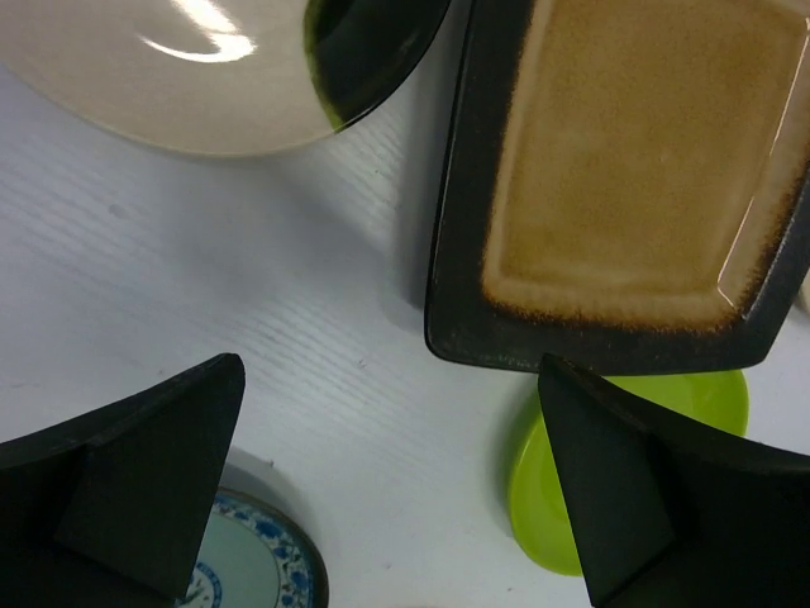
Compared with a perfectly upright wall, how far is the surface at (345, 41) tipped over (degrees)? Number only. 80
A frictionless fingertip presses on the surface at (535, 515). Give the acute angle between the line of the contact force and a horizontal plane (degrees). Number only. 79
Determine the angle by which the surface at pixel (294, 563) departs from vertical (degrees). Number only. 58
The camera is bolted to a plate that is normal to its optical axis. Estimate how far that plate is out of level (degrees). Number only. 27
